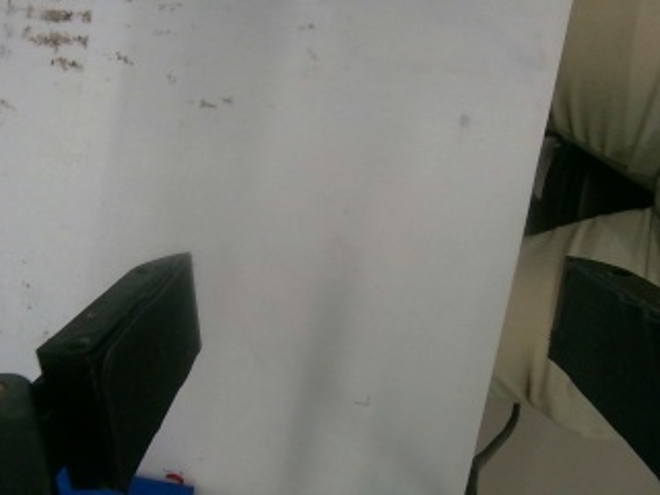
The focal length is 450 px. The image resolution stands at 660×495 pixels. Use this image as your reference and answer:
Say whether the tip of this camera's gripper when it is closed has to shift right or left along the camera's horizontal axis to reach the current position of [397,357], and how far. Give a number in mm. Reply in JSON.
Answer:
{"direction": "right", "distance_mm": 23}

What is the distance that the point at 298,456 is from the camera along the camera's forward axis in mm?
223

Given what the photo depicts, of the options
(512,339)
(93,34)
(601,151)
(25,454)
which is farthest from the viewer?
(601,151)

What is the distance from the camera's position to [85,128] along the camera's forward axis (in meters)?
0.213

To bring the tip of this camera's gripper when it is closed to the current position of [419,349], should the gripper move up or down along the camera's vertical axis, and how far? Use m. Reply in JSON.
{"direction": "down", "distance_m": 0.044}

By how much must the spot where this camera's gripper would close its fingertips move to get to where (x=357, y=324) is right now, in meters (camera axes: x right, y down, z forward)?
(0.004, 0.031, 0.107)

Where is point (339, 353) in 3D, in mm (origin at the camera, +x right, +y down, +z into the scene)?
(5, 52, 220)

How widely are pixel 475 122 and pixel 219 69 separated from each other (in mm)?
125

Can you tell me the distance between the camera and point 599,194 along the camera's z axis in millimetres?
449

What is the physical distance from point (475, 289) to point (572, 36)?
254 millimetres

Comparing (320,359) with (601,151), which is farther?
(601,151)

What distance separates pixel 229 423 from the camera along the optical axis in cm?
22.2

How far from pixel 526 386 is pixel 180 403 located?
0.911ft

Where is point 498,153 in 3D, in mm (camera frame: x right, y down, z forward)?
(81, -45, 216)

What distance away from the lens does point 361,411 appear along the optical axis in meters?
0.222

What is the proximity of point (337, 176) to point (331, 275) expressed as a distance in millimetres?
48

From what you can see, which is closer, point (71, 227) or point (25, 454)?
point (25, 454)

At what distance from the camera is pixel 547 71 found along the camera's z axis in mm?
215

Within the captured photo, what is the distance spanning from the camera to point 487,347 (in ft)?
0.726

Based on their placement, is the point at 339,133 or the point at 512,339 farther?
the point at 512,339

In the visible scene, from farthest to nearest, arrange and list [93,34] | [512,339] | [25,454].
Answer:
[512,339]
[93,34]
[25,454]

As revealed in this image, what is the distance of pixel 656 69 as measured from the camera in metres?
0.334

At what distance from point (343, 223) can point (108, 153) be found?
0.387 feet

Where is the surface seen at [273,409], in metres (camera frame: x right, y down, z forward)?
(-0.028, 0.081, 0.222)

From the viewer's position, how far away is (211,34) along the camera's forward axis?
21.0 centimetres

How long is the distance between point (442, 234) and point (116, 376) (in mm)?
177

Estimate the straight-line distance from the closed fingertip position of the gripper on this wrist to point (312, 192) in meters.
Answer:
0.110
